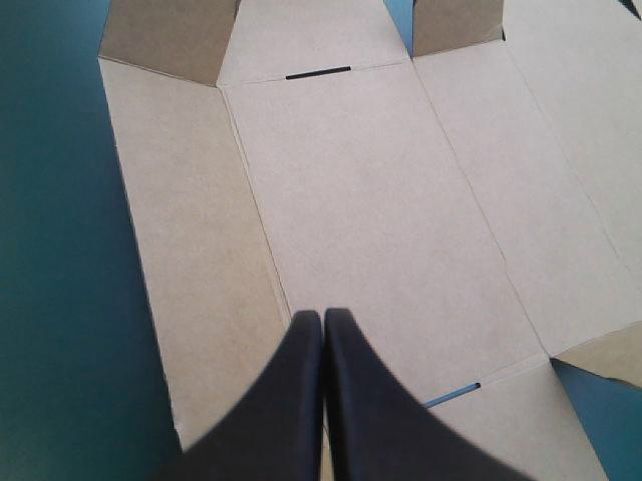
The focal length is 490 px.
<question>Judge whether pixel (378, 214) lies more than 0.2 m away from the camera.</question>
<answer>Yes</answer>
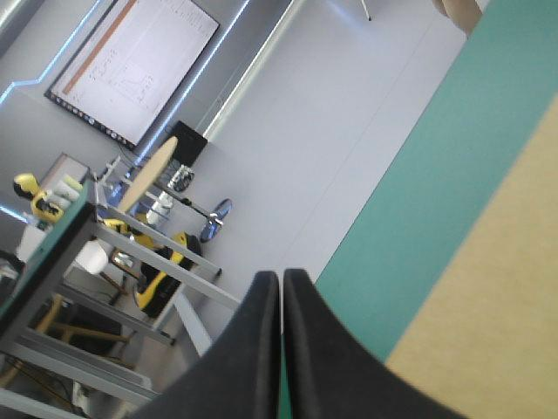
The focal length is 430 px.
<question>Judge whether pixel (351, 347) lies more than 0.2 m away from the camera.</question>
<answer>No</answer>
